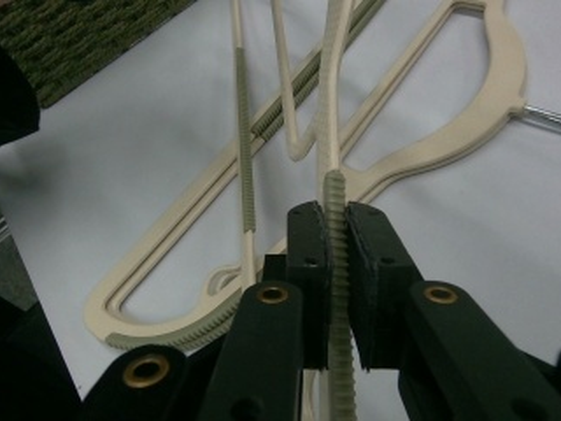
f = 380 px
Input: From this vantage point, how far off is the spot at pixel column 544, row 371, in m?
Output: Estimated at 0.058 metres.
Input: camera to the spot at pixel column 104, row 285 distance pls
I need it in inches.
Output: About 8.2 inches from the camera.
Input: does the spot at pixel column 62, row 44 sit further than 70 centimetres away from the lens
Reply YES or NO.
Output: NO
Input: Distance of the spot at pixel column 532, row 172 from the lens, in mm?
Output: I'd estimate 172 millimetres.
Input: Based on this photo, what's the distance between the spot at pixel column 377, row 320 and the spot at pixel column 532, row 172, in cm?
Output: About 14.4 centimetres.
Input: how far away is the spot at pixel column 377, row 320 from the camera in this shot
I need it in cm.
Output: That's 7.5 centimetres.
